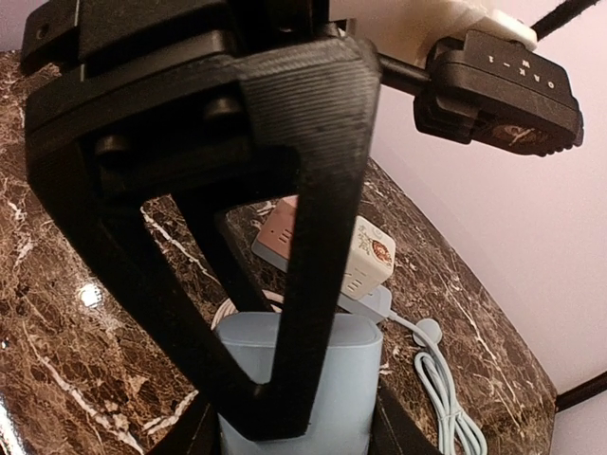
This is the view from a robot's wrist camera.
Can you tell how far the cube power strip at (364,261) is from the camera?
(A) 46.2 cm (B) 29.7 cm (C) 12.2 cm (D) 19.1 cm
(B)
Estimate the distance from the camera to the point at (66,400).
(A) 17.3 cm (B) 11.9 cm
(A)
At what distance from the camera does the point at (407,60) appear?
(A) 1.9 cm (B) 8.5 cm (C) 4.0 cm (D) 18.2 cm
(B)
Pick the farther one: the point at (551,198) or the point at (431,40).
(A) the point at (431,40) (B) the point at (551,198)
(B)
